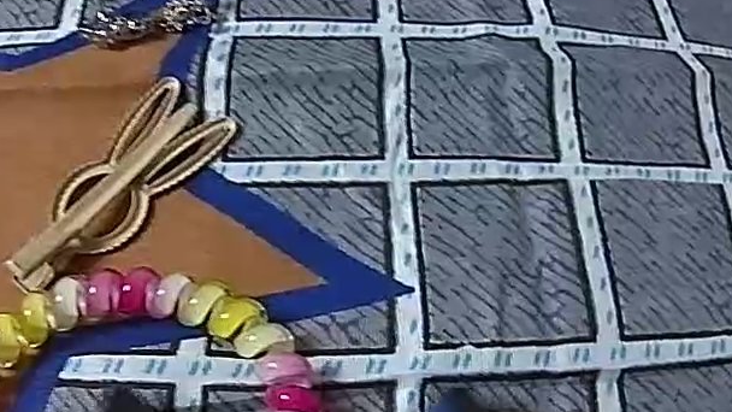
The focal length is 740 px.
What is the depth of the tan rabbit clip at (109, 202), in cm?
15.4
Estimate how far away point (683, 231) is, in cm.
14.3
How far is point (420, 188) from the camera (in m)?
0.150
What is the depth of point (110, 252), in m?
0.144
